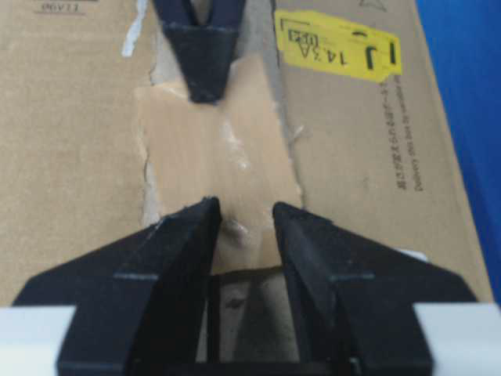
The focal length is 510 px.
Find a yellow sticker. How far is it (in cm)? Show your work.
Position in the image: (315, 41)
Endpoints: (276, 33), (400, 58)
Span in pixels = sqrt((400 - 276)^2 + (58 - 33)^2) = 126 px
Real span: about 6.0 cm
Distance from the camera = focal length * real span / span in pixels = 510 * 6.0 / 126 = 24.3 cm
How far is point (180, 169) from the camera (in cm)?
18.2
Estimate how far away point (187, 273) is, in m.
0.121
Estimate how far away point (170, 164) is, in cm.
18.3
